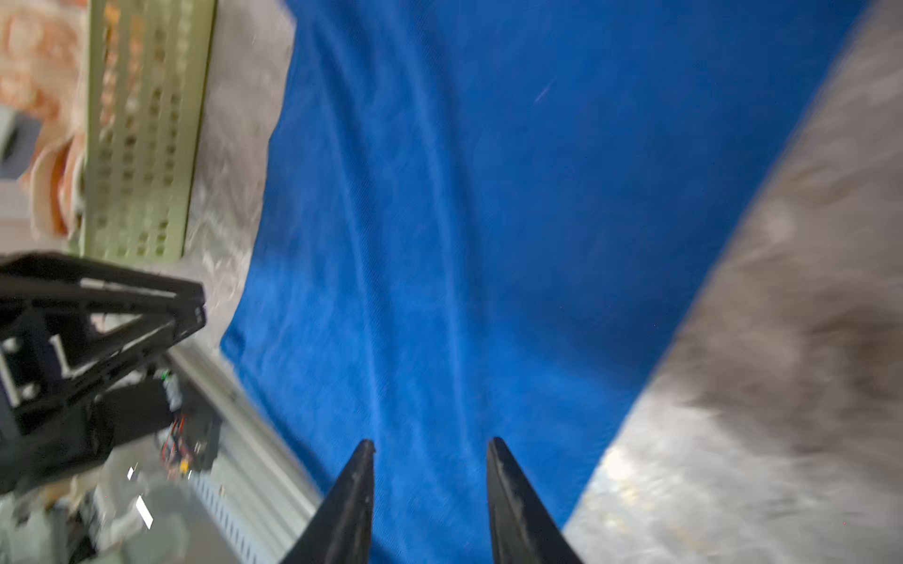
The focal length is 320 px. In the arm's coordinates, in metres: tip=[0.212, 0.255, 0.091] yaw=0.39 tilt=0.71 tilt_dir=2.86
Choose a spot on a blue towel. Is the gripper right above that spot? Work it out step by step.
Blue towel: pixel (522, 159)
Where the gripper would land: (508, 380)
Offset right in the picture ≈ 0.007 m
Offset up in the picture ≈ 0.098 m
Picture right, in the arm's axes = (cos(yaw), sin(yaw)) = (cos(0.39), sin(0.39)) = (0.925, 0.380)
Picture up, in the arm's axes = (-sin(yaw), cos(yaw)) = (-0.380, 0.925)
Move = offset right · picture right + offset up · picture up = 0.007 · (0.925, 0.380) + 0.098 · (-0.380, 0.925) = (-0.031, 0.093) m
New position = tip + move = (0.212, 0.255) + (-0.031, 0.093) = (0.181, 0.348) m
Length of the move = √((-0.031)² + 0.093²) = 0.098 m
Lined up (within 0.02 m)? 0.098 ≥ 0.02, so no
